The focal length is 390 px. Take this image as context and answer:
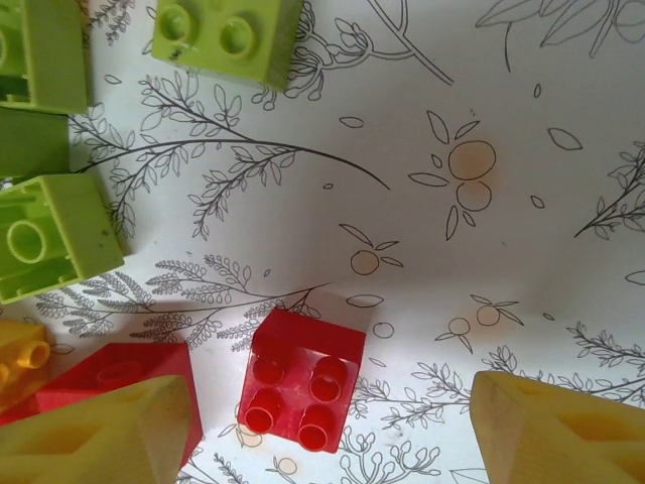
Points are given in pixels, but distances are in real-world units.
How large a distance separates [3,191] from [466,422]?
0.511 feet

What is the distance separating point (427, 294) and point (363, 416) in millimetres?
48

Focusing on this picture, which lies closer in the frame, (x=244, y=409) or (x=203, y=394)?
(x=244, y=409)

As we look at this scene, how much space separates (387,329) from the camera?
12.4cm

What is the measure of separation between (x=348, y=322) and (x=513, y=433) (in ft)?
0.196

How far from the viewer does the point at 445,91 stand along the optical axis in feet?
0.353

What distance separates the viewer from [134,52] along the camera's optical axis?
120 millimetres

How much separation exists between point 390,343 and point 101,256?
3.72 inches

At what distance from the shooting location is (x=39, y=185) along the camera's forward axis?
0.363ft

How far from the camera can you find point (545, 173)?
107 mm

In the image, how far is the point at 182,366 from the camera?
0.135 m

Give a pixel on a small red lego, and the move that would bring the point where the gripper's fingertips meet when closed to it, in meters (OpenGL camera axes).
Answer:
(303, 378), offset (-0.007, -0.003, -0.018)

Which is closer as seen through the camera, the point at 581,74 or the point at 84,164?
the point at 581,74

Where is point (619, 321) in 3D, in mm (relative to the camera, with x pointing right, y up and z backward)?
(84, -23, -112)

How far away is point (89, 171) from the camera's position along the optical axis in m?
0.131

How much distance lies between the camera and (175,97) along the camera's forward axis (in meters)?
0.121

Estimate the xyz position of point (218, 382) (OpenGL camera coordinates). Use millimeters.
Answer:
(-38, -50, -139)

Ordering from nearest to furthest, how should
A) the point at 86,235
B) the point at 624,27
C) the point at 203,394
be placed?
the point at 624,27
the point at 86,235
the point at 203,394
